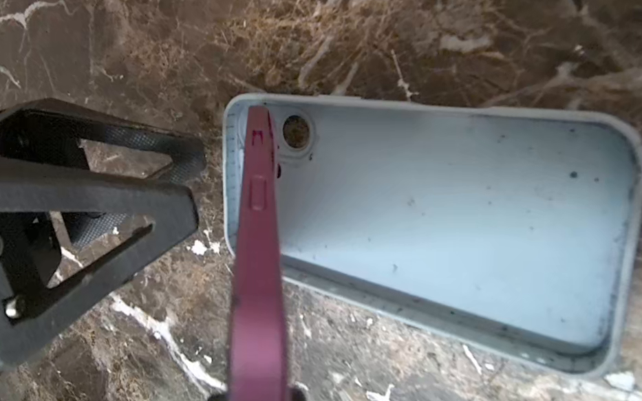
Tell me which of pixel <285, 7> and pixel <483, 80> is more distant from the lens.
1. pixel <285, 7>
2. pixel <483, 80>
1
Tell me which of the phone near <451, 226> and pixel <19, 267> is more distant from the lens.
1. the phone near <451, 226>
2. pixel <19, 267>
1
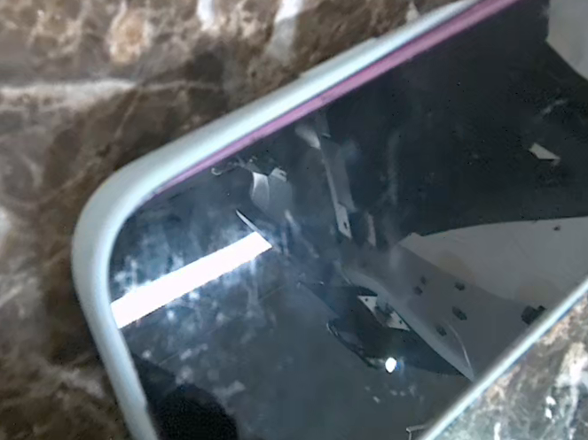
Tell me which of the white phone case near <90, 250> and pixel <365, 255> is more distant from the lens.
1. pixel <365, 255>
2. the white phone case near <90, 250>
1
Tell me which of pixel <404, 81> and pixel <504, 293> is more distant from the lens.
1. pixel <404, 81>
2. pixel <504, 293>
2
